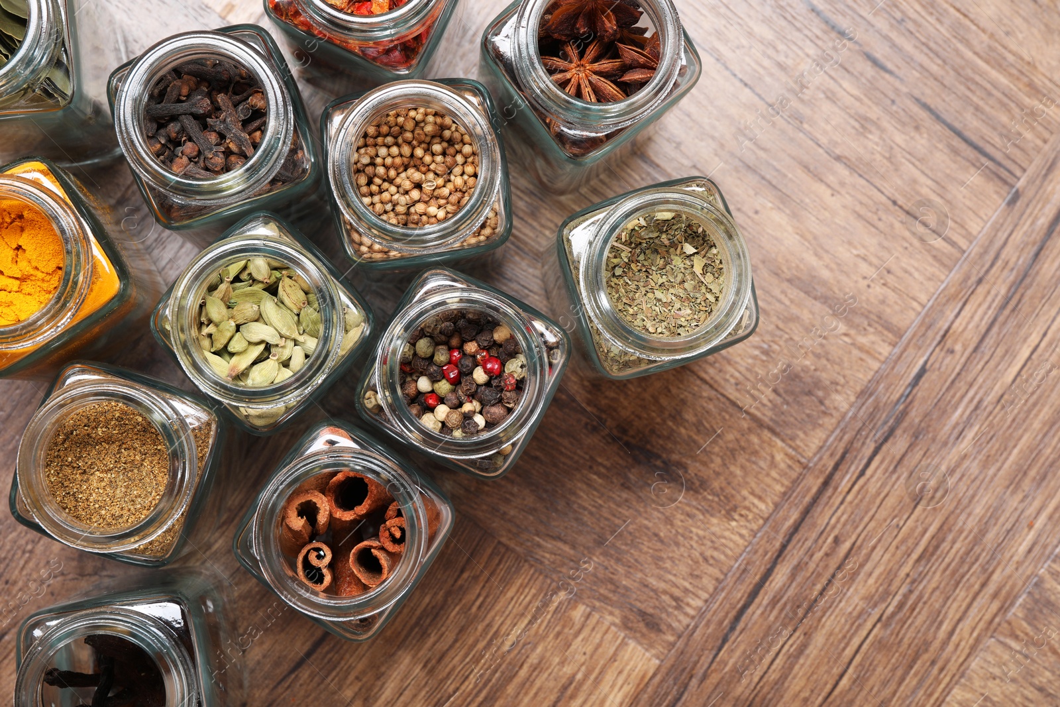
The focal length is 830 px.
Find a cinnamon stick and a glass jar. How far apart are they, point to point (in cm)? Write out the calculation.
Cinnamon stick: at (353, 498), depth ~ 24.4 cm
Glass jar: at (303, 476), depth ~ 22.8 cm
Difference in the image plane ~ 1.4 cm
Depth difference = 24.4 - 22.8 = 1.6 cm
Total distance = sqrt(difference in the image plane**2 + depth difference**2) = sqrt(1.4**2 + 1.6**2) = 2.1 cm
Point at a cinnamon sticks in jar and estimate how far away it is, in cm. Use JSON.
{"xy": [344, 531], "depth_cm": 23.8}
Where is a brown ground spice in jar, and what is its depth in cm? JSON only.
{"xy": [107, 466], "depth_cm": 23.4}
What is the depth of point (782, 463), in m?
0.277
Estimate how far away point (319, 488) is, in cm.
23.6
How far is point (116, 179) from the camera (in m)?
0.264
